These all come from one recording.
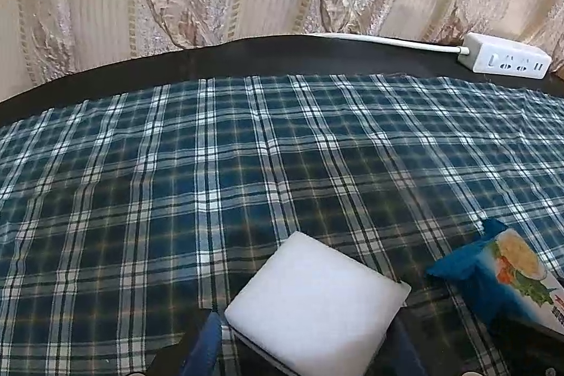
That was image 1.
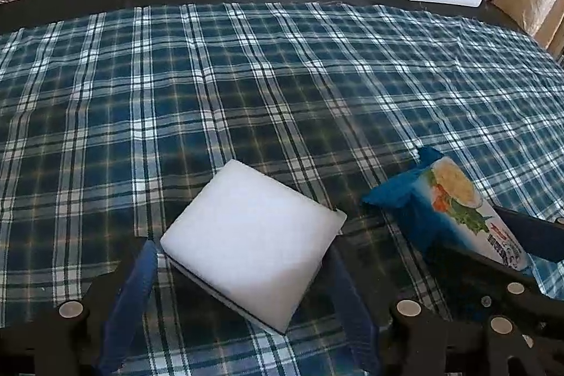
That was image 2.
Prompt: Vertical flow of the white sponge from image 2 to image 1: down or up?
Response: down

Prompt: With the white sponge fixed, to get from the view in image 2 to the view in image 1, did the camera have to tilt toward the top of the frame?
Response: yes

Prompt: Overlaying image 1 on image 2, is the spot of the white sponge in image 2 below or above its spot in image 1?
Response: above

